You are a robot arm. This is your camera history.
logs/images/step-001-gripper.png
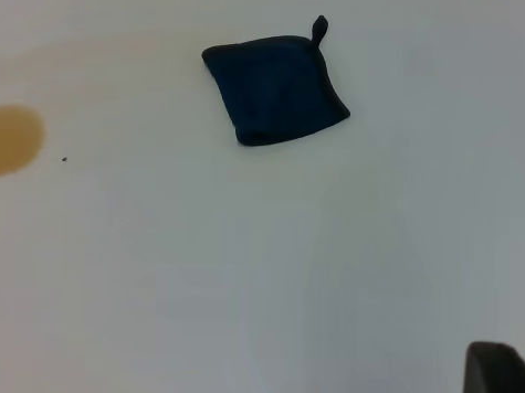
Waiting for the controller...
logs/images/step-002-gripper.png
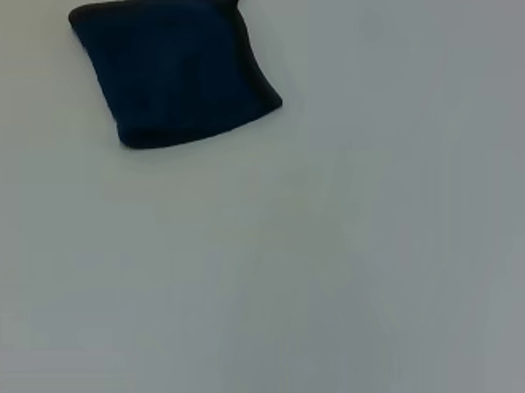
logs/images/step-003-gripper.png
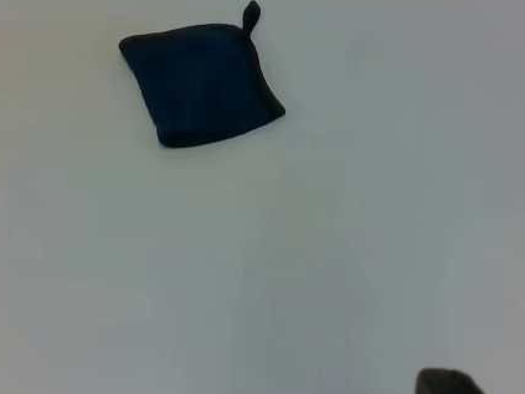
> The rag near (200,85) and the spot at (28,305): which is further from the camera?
the rag near (200,85)
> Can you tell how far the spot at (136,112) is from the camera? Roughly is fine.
60 cm
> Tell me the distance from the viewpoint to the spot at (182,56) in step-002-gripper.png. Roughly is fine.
62 cm
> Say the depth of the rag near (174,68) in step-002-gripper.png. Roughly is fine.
61 cm
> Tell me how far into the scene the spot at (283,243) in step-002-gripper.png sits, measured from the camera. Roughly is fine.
55 cm
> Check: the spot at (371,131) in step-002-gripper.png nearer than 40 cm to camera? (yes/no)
no
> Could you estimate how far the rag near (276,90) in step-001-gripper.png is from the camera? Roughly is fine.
61 cm
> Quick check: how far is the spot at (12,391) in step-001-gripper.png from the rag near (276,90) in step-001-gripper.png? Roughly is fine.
33 cm
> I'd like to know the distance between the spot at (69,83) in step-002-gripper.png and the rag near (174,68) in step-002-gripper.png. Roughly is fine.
7 cm
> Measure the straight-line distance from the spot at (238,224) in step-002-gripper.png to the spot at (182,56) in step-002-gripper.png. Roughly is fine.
13 cm
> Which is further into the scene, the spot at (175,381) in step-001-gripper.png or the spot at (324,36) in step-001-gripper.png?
the spot at (324,36) in step-001-gripper.png
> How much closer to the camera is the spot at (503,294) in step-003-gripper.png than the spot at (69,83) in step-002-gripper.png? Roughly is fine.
8 cm
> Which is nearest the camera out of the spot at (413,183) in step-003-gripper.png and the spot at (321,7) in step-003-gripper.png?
the spot at (413,183) in step-003-gripper.png
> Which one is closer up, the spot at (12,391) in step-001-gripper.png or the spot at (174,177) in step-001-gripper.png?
the spot at (12,391) in step-001-gripper.png
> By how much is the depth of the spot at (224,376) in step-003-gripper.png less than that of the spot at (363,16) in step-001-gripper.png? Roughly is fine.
19 cm
